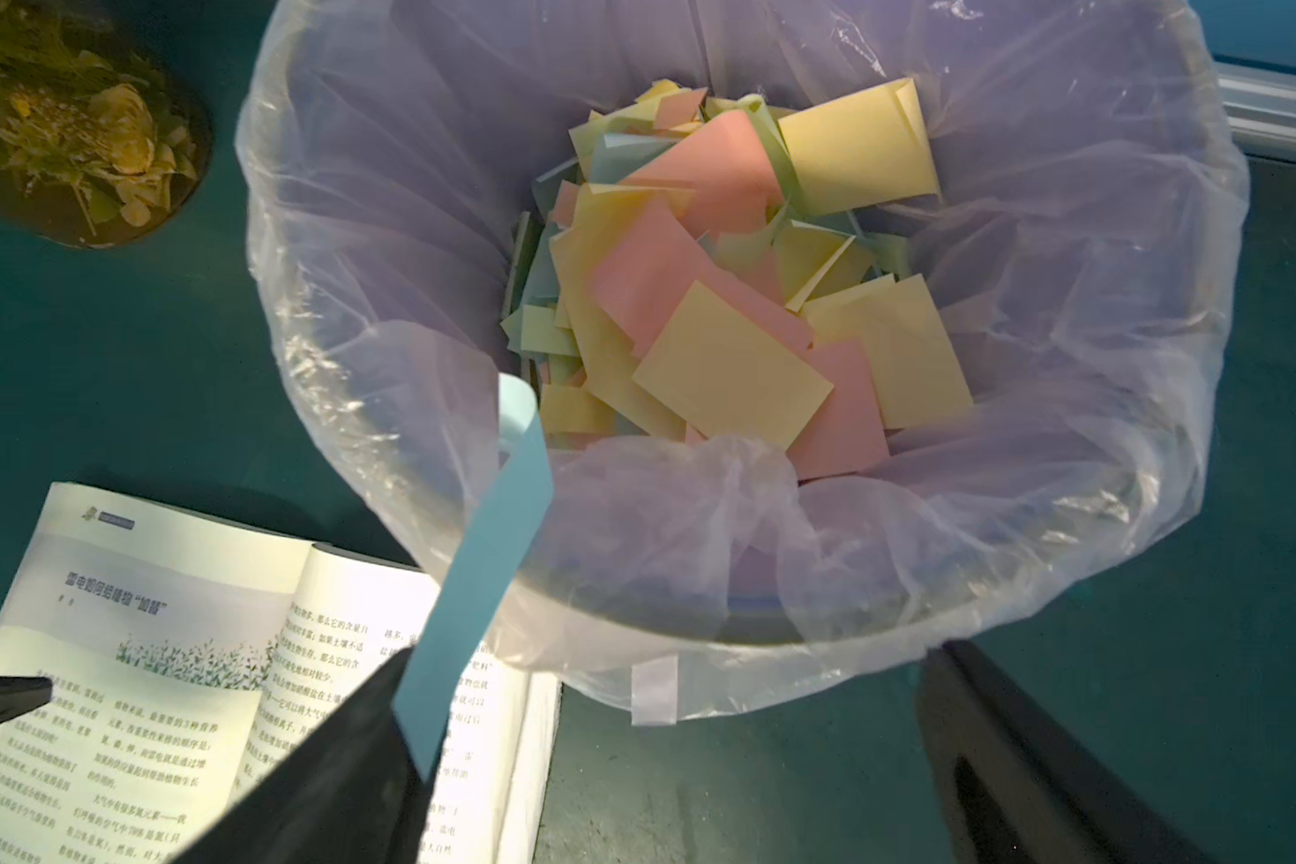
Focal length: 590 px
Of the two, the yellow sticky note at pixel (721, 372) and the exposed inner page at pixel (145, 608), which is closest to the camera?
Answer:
yellow sticky note
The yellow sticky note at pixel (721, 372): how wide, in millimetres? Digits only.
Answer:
49
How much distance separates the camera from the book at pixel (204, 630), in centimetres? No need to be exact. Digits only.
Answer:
36
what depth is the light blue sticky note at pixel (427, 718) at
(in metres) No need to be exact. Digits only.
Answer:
0.08
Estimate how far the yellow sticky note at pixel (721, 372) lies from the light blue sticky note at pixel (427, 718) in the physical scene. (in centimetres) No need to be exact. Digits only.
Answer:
19
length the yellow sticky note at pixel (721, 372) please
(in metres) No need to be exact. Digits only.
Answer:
0.07
